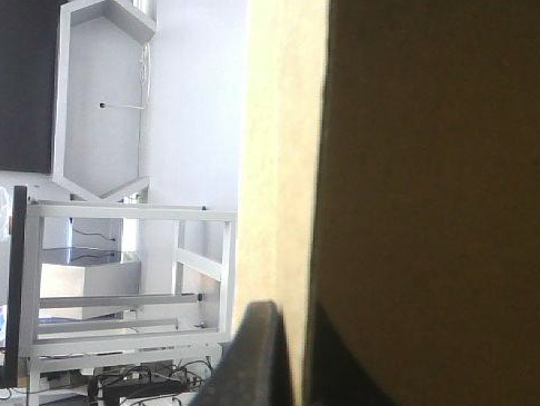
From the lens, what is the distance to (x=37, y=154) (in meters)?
3.416

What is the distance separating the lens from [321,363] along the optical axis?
0.090 meters

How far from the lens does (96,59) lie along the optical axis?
329.3 centimetres

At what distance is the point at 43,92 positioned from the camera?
3.372 metres

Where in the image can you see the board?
(277, 126)

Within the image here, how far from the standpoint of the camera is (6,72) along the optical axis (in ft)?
10.753

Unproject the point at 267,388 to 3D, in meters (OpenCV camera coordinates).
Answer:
(0.000, 0.028, 0.083)

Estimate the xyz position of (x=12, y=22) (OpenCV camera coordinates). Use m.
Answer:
(-1.495, -1.051, 3.257)

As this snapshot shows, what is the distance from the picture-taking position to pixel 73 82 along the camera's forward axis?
3239 millimetres

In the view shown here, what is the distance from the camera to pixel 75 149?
3245 millimetres

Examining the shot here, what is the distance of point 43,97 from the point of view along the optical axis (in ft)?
11.074

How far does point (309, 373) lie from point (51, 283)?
356.6cm

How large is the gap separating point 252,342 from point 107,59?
137.15 inches
